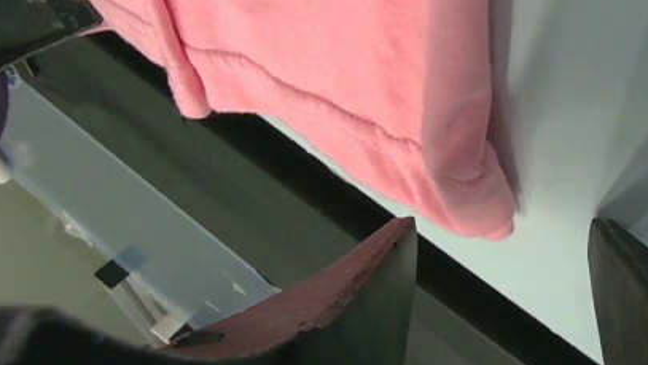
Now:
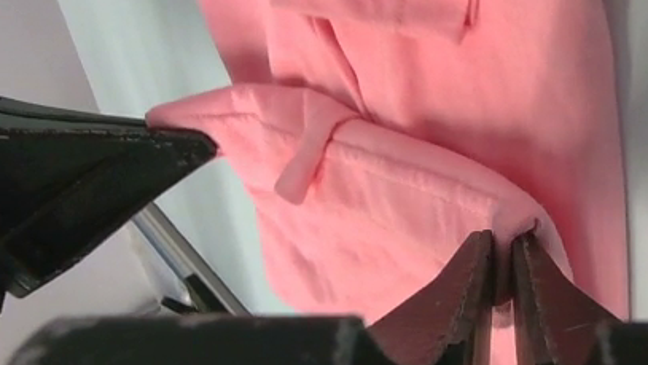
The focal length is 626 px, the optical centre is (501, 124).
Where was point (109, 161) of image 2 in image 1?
out of view
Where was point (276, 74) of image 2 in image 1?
out of view
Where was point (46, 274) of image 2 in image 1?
out of view
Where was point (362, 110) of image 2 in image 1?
out of view
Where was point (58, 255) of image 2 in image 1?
out of view
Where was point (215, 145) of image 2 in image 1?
out of view
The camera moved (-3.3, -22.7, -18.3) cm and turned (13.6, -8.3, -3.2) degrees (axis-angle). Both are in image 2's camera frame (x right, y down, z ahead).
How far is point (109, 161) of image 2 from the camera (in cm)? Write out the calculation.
In image 1: out of view, so can't triangulate
Depth ~ 25.5 cm
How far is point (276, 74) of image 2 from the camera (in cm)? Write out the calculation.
In image 1: out of view, so can't triangulate
Depth ~ 25.2 cm
